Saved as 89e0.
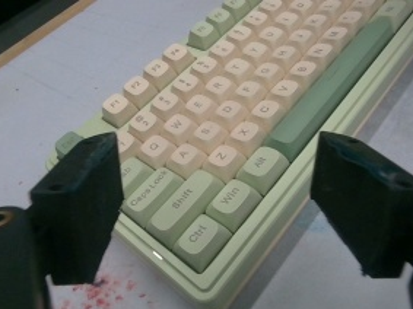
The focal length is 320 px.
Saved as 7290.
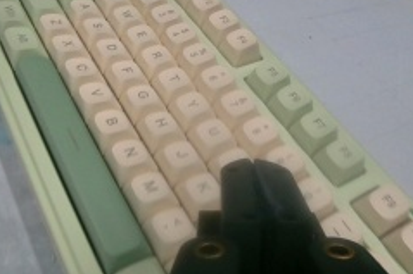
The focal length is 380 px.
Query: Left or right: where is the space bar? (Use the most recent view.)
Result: Left
